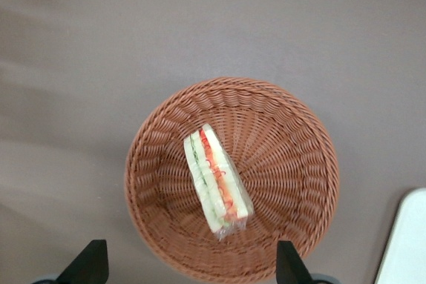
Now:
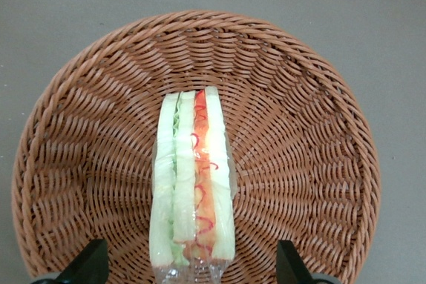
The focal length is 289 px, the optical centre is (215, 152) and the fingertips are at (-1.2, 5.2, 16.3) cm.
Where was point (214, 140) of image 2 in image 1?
[218, 158]
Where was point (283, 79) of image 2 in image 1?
[270, 107]
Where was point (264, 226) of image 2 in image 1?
[271, 199]
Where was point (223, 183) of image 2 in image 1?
[231, 180]
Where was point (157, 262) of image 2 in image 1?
[214, 230]
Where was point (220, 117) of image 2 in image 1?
[219, 142]
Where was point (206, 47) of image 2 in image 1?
[218, 96]
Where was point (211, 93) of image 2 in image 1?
[207, 128]
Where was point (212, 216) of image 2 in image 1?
[231, 199]
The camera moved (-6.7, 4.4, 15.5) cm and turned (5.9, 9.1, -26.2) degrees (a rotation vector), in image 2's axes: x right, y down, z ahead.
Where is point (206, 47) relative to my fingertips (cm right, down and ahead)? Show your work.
Match in image 1: (218, 96)
Lens distortion: small
Without the rotation = (218, 96) rotated by (-5.9, -9.1, 26.2) degrees = (191, 122)
Shift in y = 122 - 47 = 75 px
Pixels from centre = 122 - 152 = -30 px
Depth = (focal length * move down - pixels from centre * move ahead) / shift = (289 * 4.4 - (-30) * 15.5) / 75 = (1271.6 - (-465)) / 75 = 1736.6 / 75 = 23.2 cm
Right of the camera: about -0.7 cm
Down from the camera: about -8.6 cm
Offset = (right, down, depth) - fingertips = (-0.7, -8.6, 23.2) - (-1.2, 5.2, 16.3) = (0.5, -13.8, 6.9) cm
Between the fingers? no
